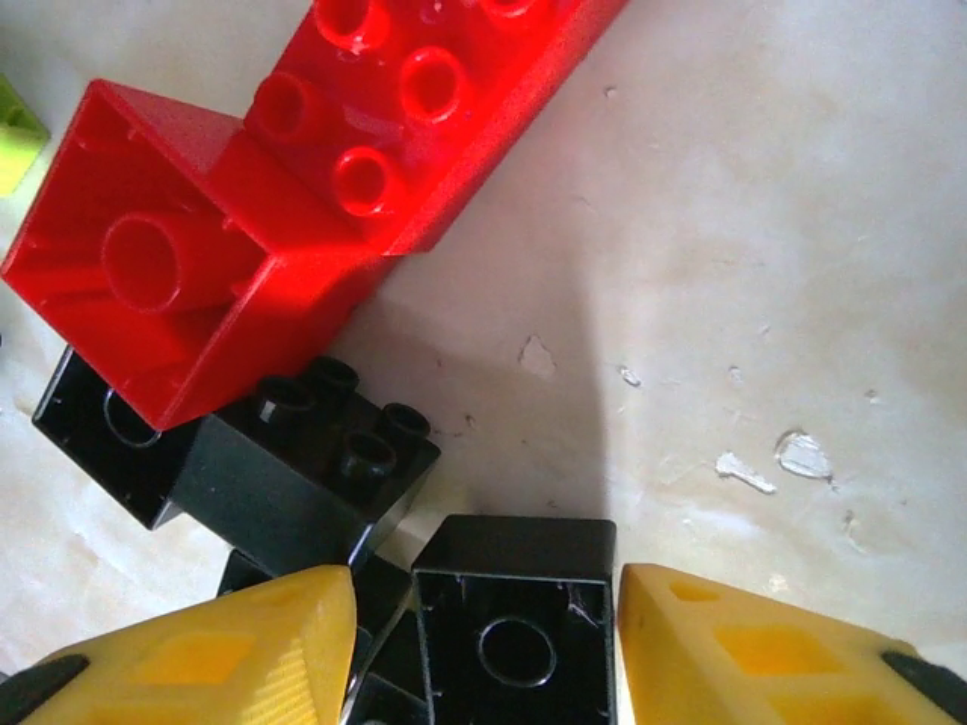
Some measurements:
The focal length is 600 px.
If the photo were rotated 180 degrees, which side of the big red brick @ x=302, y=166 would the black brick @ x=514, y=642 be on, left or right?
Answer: Left.
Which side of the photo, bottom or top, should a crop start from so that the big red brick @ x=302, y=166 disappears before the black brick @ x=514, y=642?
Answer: Top.
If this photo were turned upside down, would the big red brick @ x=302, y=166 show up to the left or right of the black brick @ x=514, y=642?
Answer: Right.
